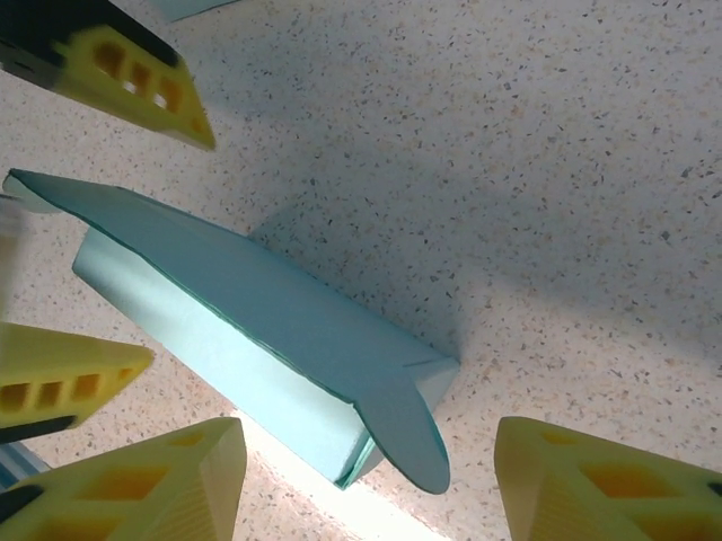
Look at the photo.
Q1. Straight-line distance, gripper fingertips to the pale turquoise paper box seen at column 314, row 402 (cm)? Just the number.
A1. 5.0

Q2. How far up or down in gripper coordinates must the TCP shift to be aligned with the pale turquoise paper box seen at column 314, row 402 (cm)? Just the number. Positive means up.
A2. -2.6

